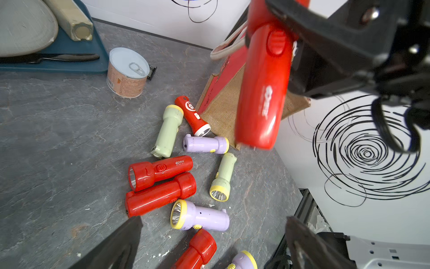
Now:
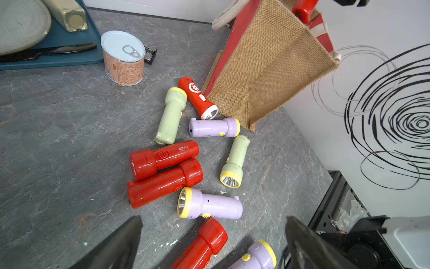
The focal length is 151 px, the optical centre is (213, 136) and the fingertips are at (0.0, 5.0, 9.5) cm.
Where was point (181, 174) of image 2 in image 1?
[177, 186]
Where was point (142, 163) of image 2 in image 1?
[142, 175]
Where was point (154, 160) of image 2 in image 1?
[153, 172]
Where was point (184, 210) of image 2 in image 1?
[179, 221]
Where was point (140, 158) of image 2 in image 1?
[140, 170]
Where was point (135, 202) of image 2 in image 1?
[132, 213]
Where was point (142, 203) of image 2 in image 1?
[138, 213]
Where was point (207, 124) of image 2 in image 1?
[200, 141]
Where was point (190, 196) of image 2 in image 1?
[185, 208]
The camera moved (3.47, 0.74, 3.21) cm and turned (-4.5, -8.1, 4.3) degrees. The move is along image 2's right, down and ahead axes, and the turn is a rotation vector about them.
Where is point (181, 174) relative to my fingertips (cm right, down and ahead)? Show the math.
Match in image 1: (177, 186)
Lens distortion: small
With the camera's turn undone = (177, 186) rotated by (4.5, 8.1, -4.3) degrees = (203, 174)
Shift in x = 203 - 181 = 22 px
Pixels from centre = 203 - 213 = -10 px
Depth = (focal length × move right - pixels from centre × move ahead) / shift = (151 × 3.47 - (-10) × 3.21) / 22 = (523.97 - (-32.1)) / 22 = 556.07 / 22 = 25.3 cm
Right of the camera ≈ -5.4 cm
Down from the camera ≈ 6.0 cm
Offset = (right, down, depth) - fingertips = (-5.4, 6.0, 25.3) - (0.0, 5.0, 9.5) = (-5.4, 1.0, 15.8) cm
Would closing now pinch that exact spot? no
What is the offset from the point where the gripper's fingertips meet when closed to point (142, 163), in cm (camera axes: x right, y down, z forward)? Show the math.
Match in image 1: (142, 175)
Lens distortion: small
With the camera's turn undone = (142, 175) rotated by (4.5, 8.1, -4.3) degrees = (170, 165)
Shift in x = 170 - 142 = 28 px
Pixels from centre = 170 - 213 = -43 px
Depth = (focal length × move right - pixels from centre × move ahead) / shift = (151 × 3.47 - (-43) × 3.21) / 28 = (523.97 - (-138.03)) / 28 = 662 / 28 = 23.6 cm
Right of the camera ≈ -11.2 cm
Down from the camera ≈ 4.0 cm
Offset = (right, down, depth) - fingertips = (-11.2, 4.0, 23.6) - (0.0, 5.0, 9.5) = (-11.2, -1.0, 14.1) cm
Would closing now pinch that exact spot? no
